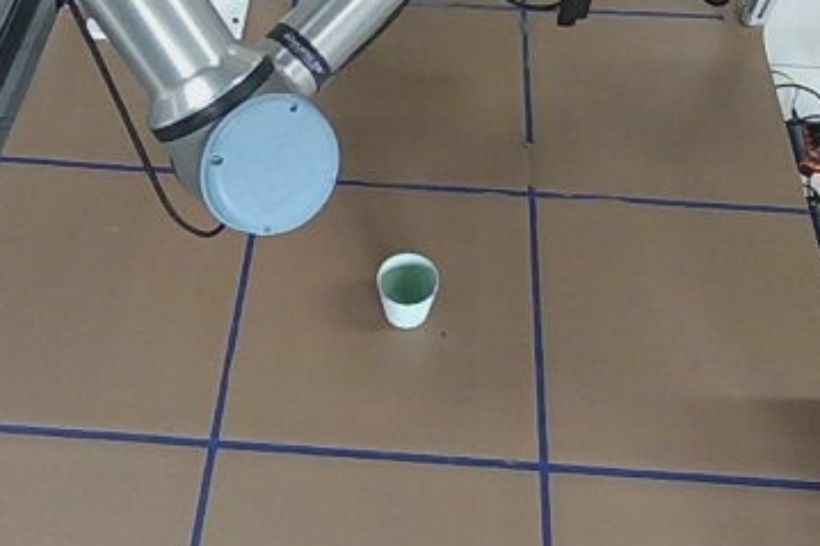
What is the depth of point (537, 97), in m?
1.346
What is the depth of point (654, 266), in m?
1.170
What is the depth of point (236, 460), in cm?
101.0
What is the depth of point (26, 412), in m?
1.048
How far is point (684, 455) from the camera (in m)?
1.016
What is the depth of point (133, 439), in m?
1.025
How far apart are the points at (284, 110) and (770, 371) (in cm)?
77.0
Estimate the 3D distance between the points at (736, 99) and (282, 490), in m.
0.925
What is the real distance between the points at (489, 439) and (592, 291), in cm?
25.9
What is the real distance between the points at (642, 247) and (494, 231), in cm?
20.9
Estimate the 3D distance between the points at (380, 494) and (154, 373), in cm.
32.3
